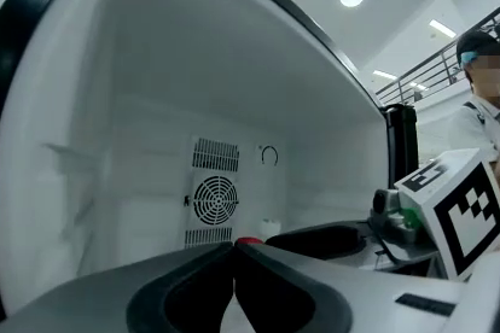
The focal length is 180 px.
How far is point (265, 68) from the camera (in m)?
0.155
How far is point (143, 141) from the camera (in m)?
0.224
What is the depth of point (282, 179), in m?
0.362
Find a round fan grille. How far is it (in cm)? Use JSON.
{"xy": [216, 202], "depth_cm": 27.6}
